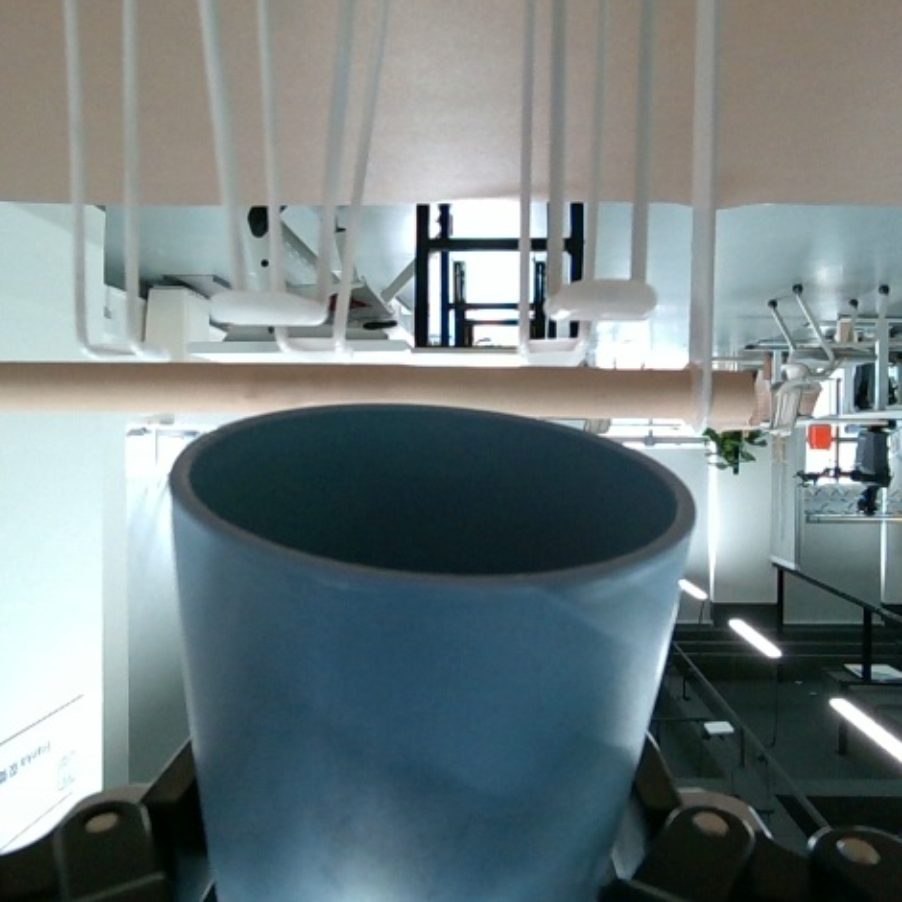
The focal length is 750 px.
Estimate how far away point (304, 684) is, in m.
0.087
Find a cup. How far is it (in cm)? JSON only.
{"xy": [432, 693], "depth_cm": 8.5}
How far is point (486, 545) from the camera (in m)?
0.146
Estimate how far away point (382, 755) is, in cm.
8.8
